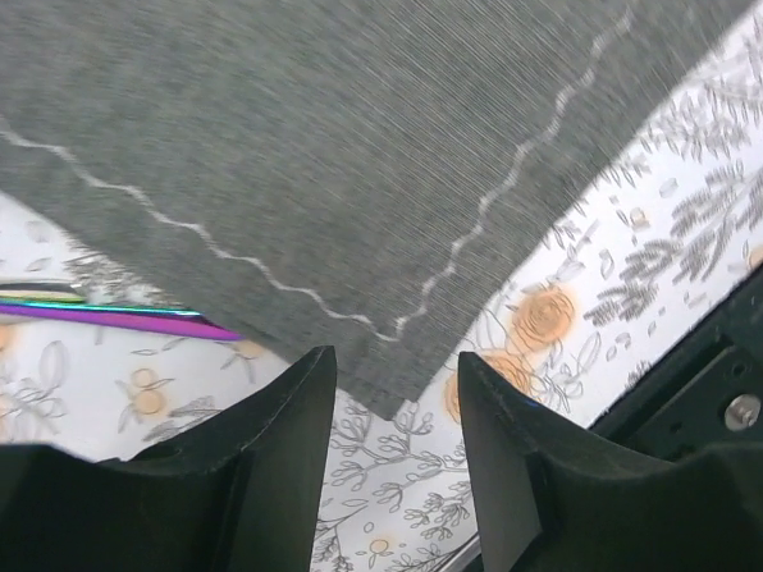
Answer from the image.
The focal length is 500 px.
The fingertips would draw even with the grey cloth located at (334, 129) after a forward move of 7.6cm.
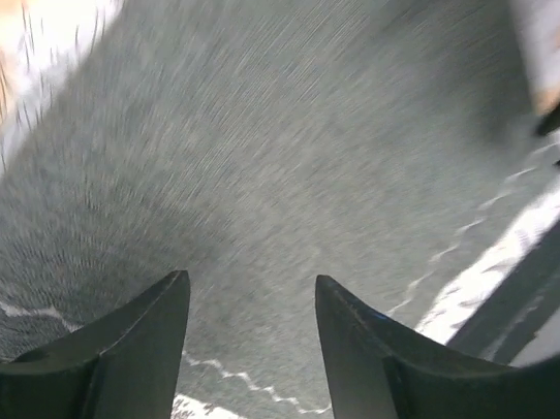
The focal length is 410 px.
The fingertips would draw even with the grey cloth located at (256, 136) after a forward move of 5.6cm.
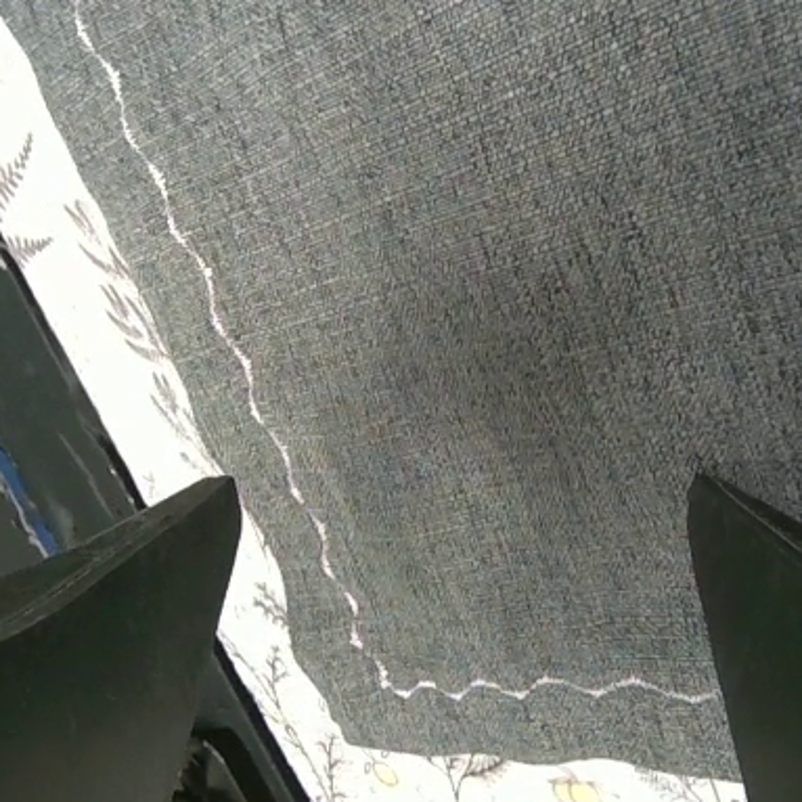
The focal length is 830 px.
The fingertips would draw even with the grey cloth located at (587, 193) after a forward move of 3.3cm.
